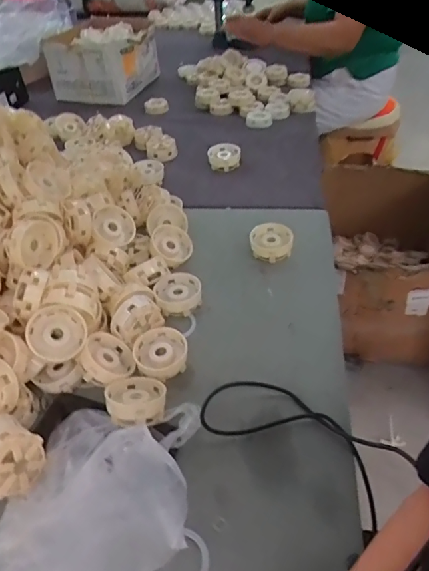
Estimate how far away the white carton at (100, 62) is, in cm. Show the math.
Edge pixels: (45, 59), (158, 59)
True size ≈ 31.1 cm
Size in the image = 158 − 45 = 113 px
Focal length ≈ 450 px
Distance from the camera = focal length × true size / size in the image = 450 × 31.1 / 113 = 123.8 cm
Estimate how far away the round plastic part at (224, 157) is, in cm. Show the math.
Edge pixels: (207, 157), (241, 157)
True size ≈ 7.1 cm
Size in the image = 241 − 207 = 34 px
Distance from the camera = focal length × true size / size in the image = 450 × 7.1 / 34 = 94.0 cm
